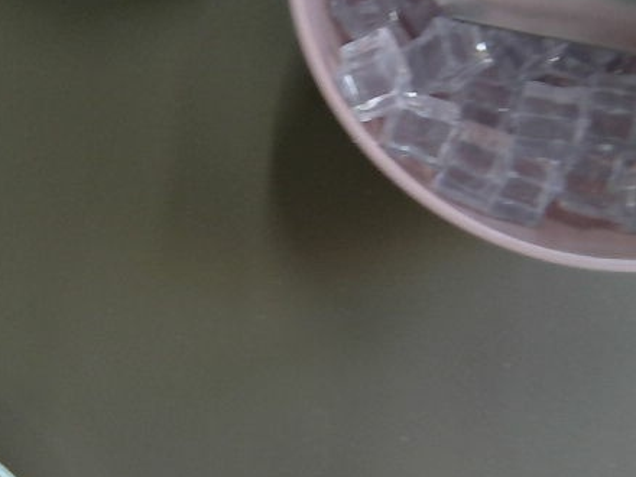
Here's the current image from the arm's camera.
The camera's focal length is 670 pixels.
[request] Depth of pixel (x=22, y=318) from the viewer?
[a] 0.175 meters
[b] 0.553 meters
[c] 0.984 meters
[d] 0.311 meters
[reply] d
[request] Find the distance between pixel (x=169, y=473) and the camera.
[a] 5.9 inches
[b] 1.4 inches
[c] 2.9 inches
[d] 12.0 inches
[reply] d
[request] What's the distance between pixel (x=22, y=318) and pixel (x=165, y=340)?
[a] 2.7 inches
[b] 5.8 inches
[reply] a
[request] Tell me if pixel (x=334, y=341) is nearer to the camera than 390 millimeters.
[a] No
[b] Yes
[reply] b
